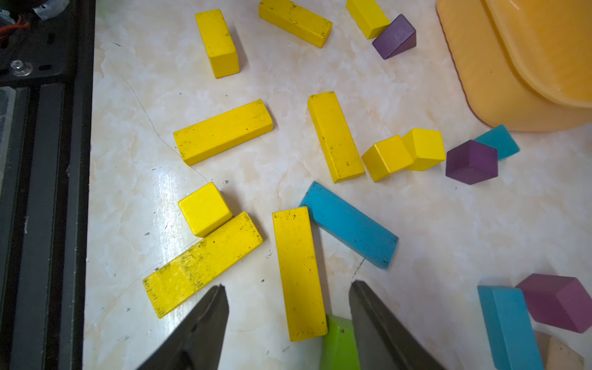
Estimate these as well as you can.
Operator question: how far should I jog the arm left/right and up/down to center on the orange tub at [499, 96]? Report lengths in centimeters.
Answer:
Right by 22.1 centimetres, up by 6.2 centimetres.
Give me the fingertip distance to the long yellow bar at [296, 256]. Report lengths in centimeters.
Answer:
~7.0 centimetres.
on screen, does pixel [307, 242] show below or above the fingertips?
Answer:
Above.
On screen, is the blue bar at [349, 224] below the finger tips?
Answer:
No.
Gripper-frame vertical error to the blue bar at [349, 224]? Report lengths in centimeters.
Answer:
Down by 2.9 centimetres.
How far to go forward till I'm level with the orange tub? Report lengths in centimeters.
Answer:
~17.0 centimetres.
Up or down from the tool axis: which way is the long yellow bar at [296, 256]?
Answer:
Down.
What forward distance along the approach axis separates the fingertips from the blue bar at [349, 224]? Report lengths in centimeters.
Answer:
~8.6 centimetres.
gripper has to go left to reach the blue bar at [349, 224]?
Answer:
No.
